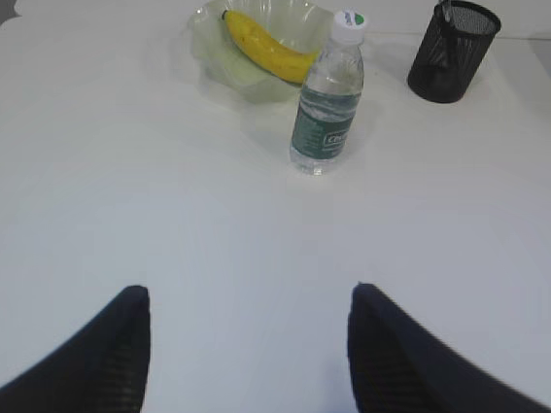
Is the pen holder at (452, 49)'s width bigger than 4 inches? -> No.
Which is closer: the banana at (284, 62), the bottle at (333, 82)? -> The bottle.
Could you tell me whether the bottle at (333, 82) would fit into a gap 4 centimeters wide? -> No.
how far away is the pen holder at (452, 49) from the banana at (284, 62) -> 20.5 centimeters.
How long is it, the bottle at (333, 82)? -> 17.8 centimeters.
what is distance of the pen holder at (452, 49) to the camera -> 59.0 centimeters.
